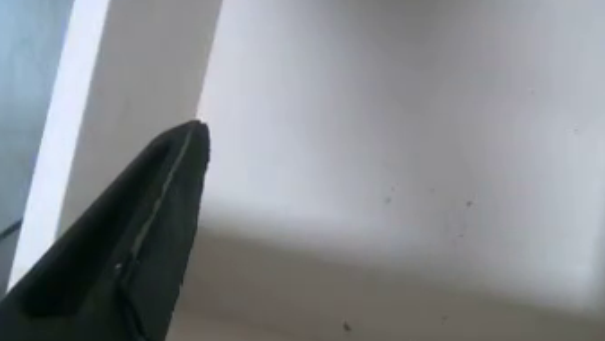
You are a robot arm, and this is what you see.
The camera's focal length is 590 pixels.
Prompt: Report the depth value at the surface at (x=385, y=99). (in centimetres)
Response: 39.3 centimeters

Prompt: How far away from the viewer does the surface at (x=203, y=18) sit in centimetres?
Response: 38.2 centimeters

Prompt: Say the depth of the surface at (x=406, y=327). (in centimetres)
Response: 39.8 centimeters

